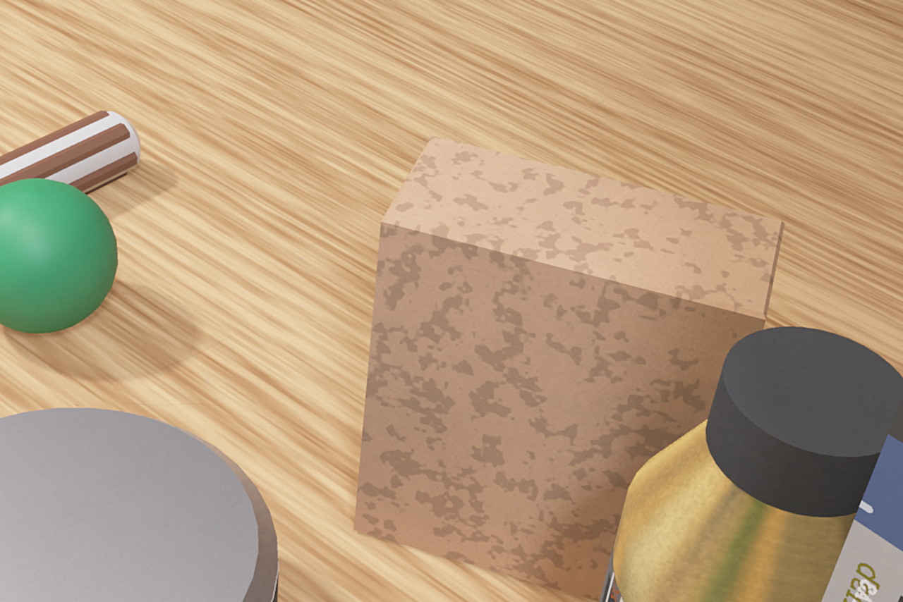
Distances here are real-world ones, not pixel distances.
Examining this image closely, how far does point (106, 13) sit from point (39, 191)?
17.4 centimetres

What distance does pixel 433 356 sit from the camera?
300mm

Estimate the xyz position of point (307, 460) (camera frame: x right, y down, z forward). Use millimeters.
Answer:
(-35, 39, 355)

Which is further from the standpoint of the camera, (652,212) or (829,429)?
(652,212)

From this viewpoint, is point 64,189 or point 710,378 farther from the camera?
point 64,189

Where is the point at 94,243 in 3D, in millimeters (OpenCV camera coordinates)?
(-89, -14, 365)

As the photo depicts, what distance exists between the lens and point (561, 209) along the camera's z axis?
0.292 meters

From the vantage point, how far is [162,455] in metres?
0.303

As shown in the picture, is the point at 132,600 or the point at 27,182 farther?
the point at 27,182

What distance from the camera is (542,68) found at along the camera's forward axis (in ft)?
1.705

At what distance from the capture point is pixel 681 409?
0.290 m

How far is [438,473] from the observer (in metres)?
0.319

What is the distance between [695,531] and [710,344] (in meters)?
0.056

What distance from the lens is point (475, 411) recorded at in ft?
1.003

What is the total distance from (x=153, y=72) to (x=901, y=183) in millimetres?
252

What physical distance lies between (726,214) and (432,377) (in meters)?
0.069

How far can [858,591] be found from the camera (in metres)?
0.177

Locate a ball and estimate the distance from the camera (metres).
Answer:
(52,256), 0.357 metres
